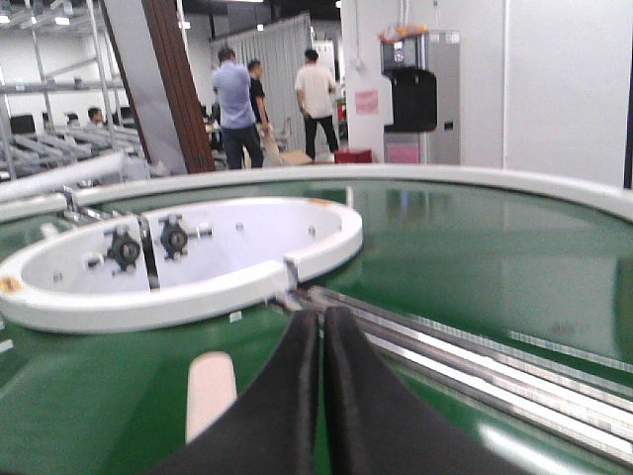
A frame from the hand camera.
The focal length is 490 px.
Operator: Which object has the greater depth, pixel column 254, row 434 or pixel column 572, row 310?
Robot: Pixel column 572, row 310.
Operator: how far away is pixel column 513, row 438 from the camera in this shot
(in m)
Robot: 0.383 m.
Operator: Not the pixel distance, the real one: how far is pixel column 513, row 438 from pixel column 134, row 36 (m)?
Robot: 2.156 m.
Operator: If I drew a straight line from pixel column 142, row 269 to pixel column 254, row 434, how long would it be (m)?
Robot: 1.100 m.
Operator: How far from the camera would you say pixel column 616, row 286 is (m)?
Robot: 0.637 m.
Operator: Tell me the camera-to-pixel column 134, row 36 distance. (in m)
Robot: 2.085 m.
